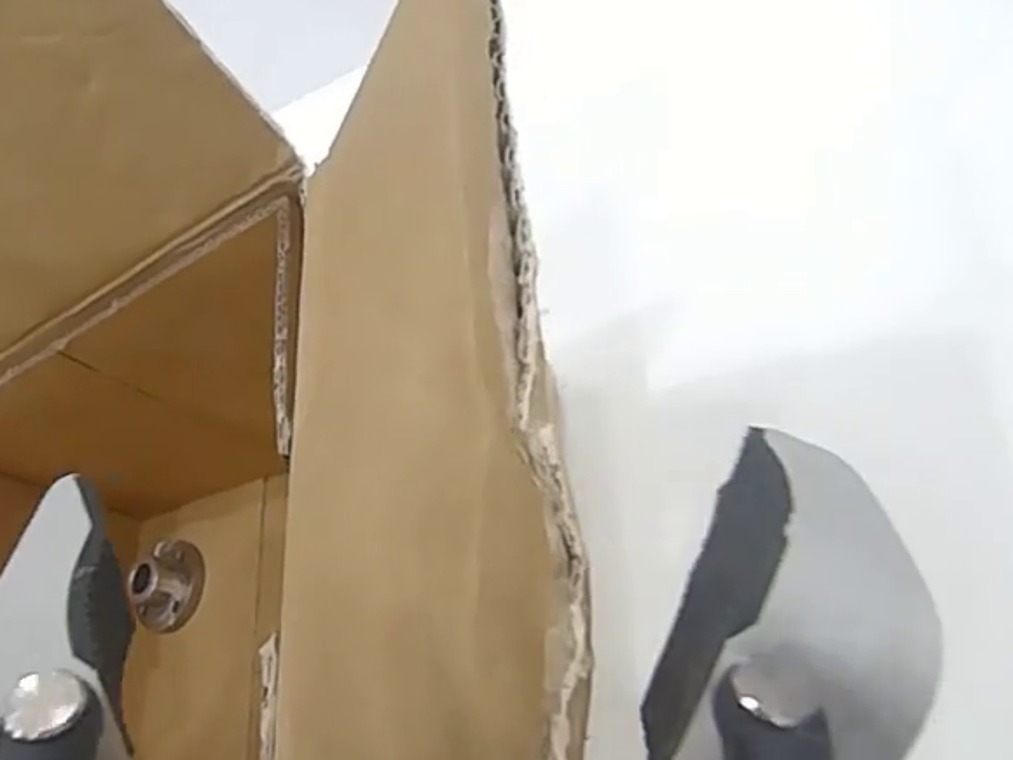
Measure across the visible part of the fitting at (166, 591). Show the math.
Actual size ~ 5.5 cm
Endpoints: (166, 540), (166, 633)
Size in the image = 633 - 540 = 93 px
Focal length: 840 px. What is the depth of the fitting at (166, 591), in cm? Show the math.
Depth = focal length * actual size / size in the image = 840 * 5.5 / 93 = 49.7 cm
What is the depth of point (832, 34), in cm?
33.1
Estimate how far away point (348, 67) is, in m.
1.66
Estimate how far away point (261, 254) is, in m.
0.29
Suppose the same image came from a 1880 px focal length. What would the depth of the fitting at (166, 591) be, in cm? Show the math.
Depth = focal length * actual size / size in the image = 1880 * 5.5 / 93 = 111.2 cm
